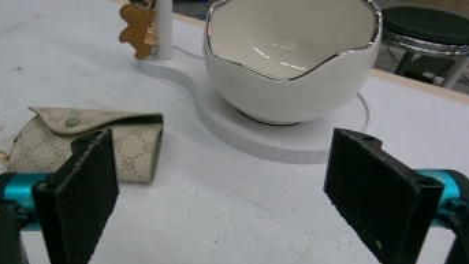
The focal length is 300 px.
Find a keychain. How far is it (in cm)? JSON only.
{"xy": [138, 34], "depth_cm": 31.1}
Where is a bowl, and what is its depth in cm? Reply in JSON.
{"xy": [291, 49], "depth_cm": 28.4}
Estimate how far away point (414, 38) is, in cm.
88.6
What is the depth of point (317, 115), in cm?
23.2
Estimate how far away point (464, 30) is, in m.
0.902
